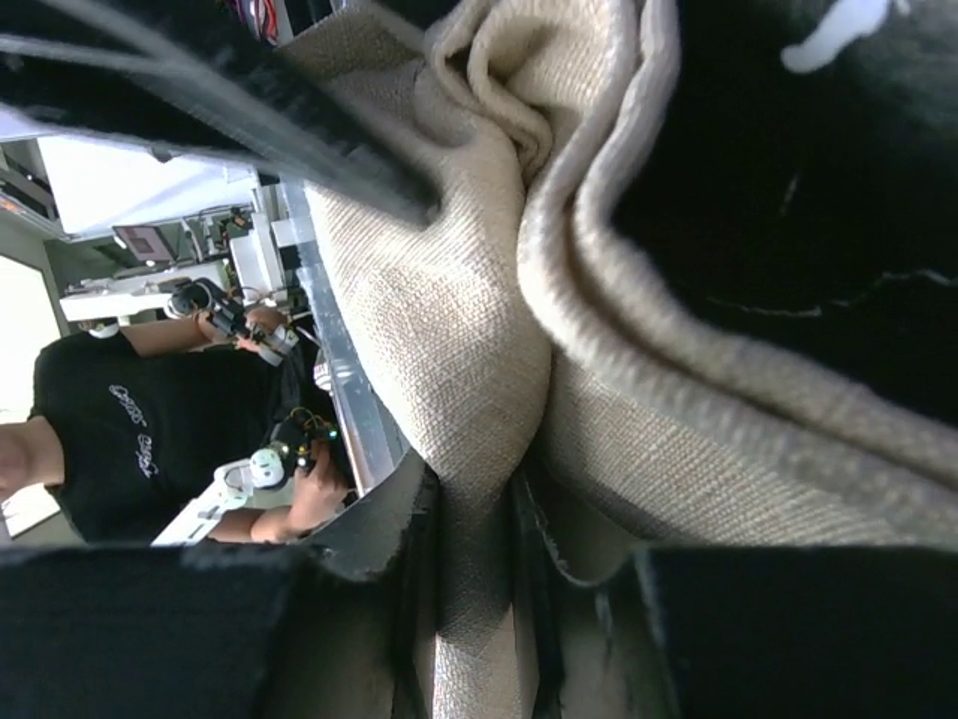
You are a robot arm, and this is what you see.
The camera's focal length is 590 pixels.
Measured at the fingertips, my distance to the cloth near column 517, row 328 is 2.0 in.
